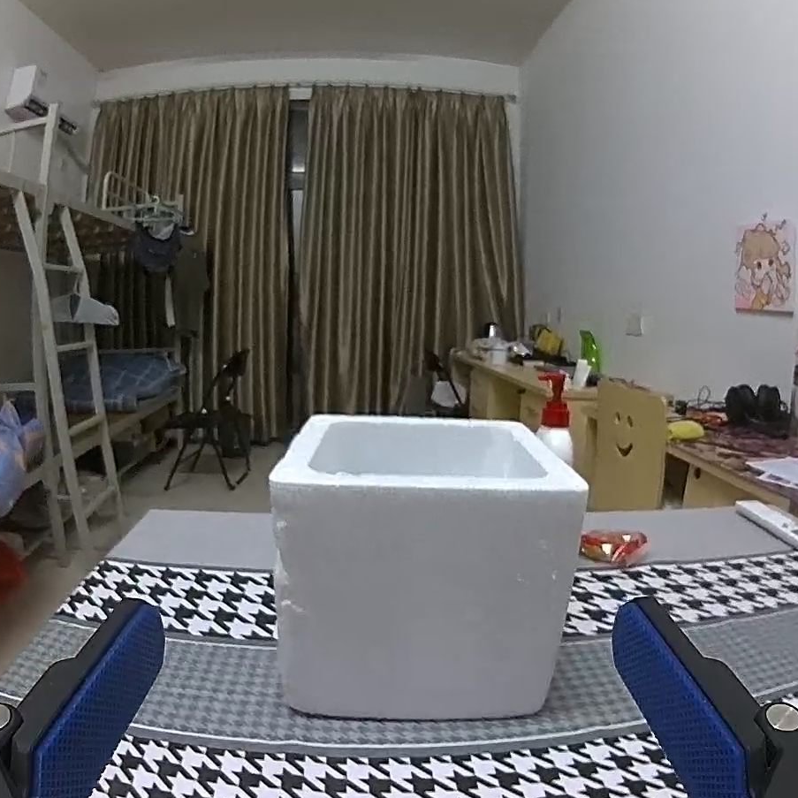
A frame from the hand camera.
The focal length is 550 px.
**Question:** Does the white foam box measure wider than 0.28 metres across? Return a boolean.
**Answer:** false

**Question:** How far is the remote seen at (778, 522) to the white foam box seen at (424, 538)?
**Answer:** 0.601 metres

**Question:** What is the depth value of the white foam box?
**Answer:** 0.285 metres

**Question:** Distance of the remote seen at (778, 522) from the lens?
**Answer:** 0.595 metres

